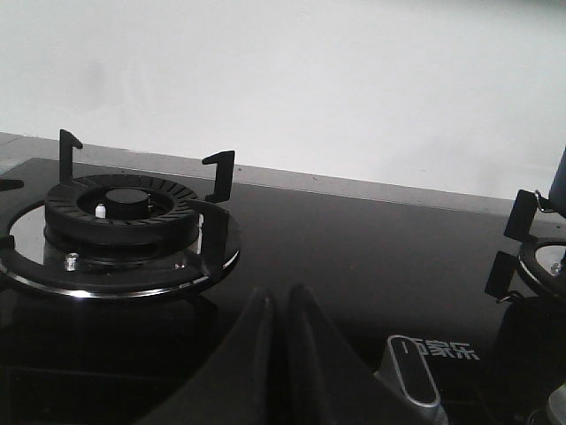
[request] The knob at pixel x=411, y=376 is where the empty burner at pixel x=119, y=222 has to end up. Which way does it move, left or right?
[reply] right
[request] With the knob at pixel x=411, y=376 as the reference, is the empty burner at pixel x=119, y=222 down or up on screen?
[reply] up
[request] Imagine the robot picked up the knob at pixel x=411, y=376 and placed it at the empty burner at pixel x=119, y=222. Would it have moved the object closer to the camera or farther from the camera?
[reply] farther
